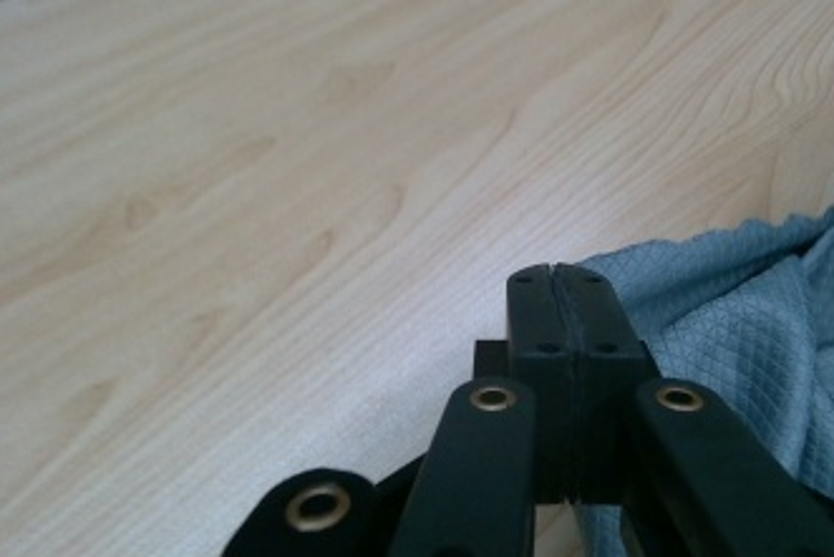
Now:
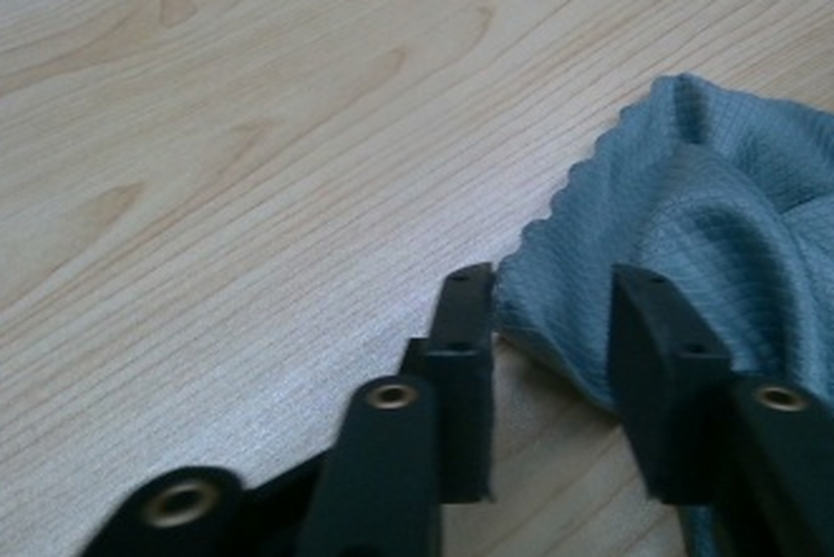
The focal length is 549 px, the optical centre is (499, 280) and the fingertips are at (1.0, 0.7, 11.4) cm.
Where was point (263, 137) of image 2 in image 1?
[215, 325]
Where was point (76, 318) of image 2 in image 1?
[63, 509]
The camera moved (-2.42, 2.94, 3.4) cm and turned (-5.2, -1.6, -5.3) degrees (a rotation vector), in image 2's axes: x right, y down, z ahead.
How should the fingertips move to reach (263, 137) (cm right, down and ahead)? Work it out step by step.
Match in image 1: (215, 325)
Lens distortion: small
With the camera's turn undone = (215, 325) rotated by (5.2, 1.6, 5.3) degrees = (234, 250)
Parallax in y = 250 - 137 = 113 px
Pixels from centre = 250 - 280 = -30 px
Depth = (focal length · move down - pixels from centre · move ahead) / parallax = (549 · 2.94 - (-30) · 3.4) / 113 = (1614.06 - (-102)) / 113 = 1716.06 / 113 = 15.2 cm
Right of the camera = (x - centre x) · depth / focal length = (263 - 499) · 15.2 / 549 = -6.5 cm
Down from the camera = (y - centre y) · depth / focal length = (137 - 280) · 15.2 / 549 = -4.0 cm
Offset = (right, down, depth) - fingertips = (-6.5, -4.0, 15.2) - (1.0, 0.7, 11.4) = (-7.5, -4.7, 3.8) cm
Between the fingers? no
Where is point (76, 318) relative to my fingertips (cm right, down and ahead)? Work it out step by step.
Match in image 1: (63, 509)
Lens distortion: small
With the camera's turn undone = (63, 509) rotated by (5.2, 1.6, 5.3) degrees = (84, 410)
Parallax in y = 410 - 318 = 92 px
Pixels from centre = 410 - 280 = 130 px
Depth = (focal length · move down - pixels from centre · move ahead) / parallax = (549 · 2.94 - 130 · 3.4) / 92 = (1614.06 - 442) / 92 = 1172.06 / 92 = 12.7 cm
Right of the camera = (x - centre x) · depth / focal length = (76 - 499) · 12.7 / 549 = -9.8 cm
Down from the camera = (y - centre y) · depth / focal length = (318 - 280) · 12.7 / 549 = 0.9 cm
Offset = (right, down, depth) - fingertips = (-9.8, 0.9, 12.7) - (1.0, 0.7, 11.4) = (-10.8, 0.2, 1.3) cm
Between the fingers? no
